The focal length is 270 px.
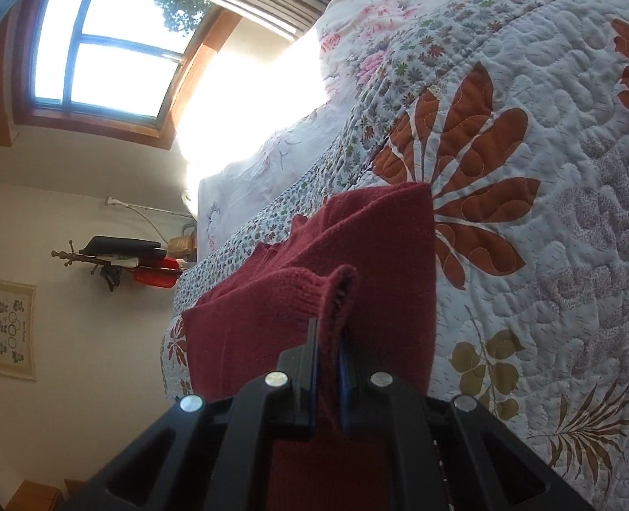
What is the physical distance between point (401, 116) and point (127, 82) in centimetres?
228.1

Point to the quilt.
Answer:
(570,193)

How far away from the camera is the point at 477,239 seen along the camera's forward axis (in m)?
0.15

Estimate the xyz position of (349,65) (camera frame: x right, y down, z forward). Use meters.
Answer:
(0.078, -0.461, 0.540)

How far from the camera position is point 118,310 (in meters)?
2.07

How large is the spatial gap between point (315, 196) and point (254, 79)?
165.4cm

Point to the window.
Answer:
(104, 51)

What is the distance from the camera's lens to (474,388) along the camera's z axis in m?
0.14

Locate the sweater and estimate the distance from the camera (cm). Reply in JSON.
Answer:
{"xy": [370, 255], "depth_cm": 14.3}

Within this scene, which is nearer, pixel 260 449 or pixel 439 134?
pixel 260 449

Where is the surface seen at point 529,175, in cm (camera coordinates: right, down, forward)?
(12.7, -4.9, 11.9)

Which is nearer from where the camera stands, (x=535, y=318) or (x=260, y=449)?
(x=260, y=449)

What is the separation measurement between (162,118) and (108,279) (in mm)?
1498

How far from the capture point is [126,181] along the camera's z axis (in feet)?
7.19

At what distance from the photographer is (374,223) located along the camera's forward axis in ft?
0.47

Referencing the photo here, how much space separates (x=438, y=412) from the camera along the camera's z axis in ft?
0.21

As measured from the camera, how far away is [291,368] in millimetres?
82

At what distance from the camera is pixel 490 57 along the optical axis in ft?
0.39

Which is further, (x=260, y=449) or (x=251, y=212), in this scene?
(x=251, y=212)

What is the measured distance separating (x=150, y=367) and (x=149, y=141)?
6.762ft
